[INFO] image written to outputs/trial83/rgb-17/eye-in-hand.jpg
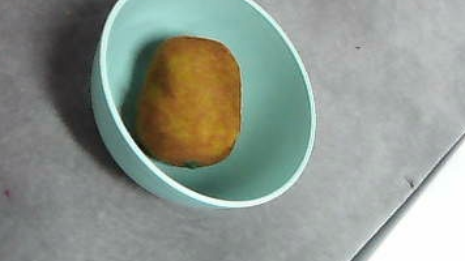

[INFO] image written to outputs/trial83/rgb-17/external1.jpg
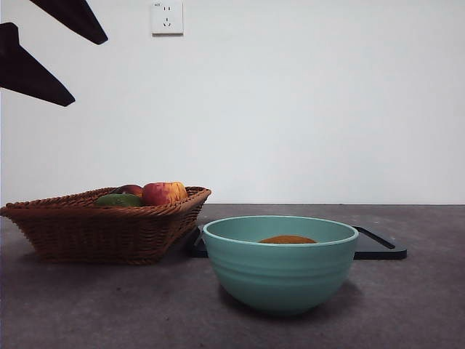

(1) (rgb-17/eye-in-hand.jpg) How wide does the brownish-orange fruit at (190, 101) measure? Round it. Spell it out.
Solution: five centimetres
